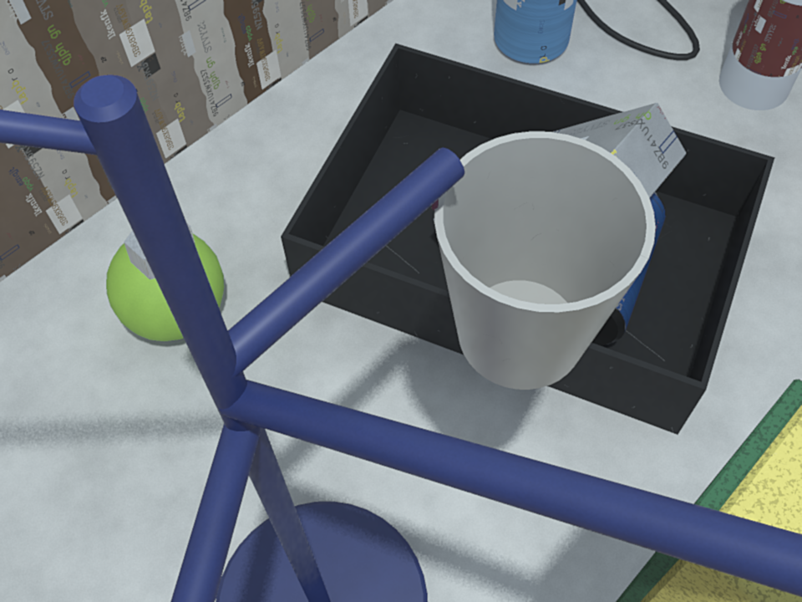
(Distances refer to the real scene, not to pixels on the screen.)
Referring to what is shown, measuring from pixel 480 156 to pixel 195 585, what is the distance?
0.592 feet

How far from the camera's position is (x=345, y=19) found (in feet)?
4.093

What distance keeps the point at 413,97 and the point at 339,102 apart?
0.233 ft

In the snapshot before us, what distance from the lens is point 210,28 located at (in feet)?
3.521

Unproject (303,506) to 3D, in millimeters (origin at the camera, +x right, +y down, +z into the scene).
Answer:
(-64, 135, 615)

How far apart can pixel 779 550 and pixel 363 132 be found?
22.17 inches

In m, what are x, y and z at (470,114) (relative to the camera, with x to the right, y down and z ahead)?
(0.057, -0.153, 0.766)

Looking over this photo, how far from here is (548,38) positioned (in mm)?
795

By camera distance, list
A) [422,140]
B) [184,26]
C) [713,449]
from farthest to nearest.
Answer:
1. [184,26]
2. [422,140]
3. [713,449]

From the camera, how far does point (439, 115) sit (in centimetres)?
78.3

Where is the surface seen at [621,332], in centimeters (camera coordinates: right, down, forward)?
(15.2, 2.2, 64.2)

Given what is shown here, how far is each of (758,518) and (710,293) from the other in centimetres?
47.1

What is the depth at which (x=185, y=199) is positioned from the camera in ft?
2.489

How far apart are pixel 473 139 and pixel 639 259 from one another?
1.554 ft

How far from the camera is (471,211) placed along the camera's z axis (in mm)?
368

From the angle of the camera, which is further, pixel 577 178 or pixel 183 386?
pixel 183 386

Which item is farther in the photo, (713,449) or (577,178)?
(713,449)

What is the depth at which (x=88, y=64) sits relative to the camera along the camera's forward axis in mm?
975

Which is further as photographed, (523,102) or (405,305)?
(523,102)

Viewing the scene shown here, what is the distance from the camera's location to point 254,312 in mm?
292

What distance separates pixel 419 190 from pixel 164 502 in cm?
40.0

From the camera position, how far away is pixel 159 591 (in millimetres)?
602

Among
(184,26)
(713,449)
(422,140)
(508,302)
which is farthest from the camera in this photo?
(184,26)
